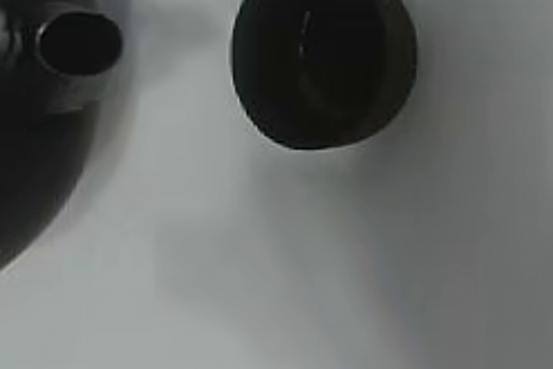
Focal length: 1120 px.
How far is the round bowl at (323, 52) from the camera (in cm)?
29.2
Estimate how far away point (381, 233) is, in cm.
31.6
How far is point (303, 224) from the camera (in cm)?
32.8
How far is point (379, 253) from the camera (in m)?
0.317
